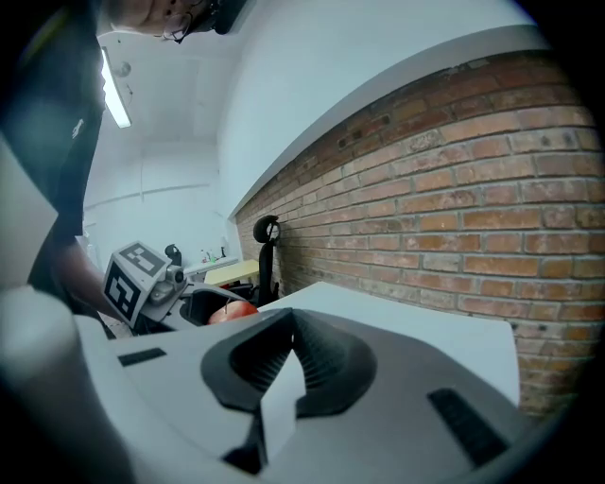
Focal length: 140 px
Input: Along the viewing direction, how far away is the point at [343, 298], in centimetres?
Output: ~54.1 cm
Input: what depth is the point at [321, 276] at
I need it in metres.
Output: ~0.740 m
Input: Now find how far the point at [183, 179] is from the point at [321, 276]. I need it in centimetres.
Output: ~268.4 cm
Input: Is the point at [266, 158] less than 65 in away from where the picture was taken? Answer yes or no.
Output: yes
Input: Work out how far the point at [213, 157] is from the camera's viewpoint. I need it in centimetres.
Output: ~214.6 cm
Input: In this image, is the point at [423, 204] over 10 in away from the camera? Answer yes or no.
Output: yes
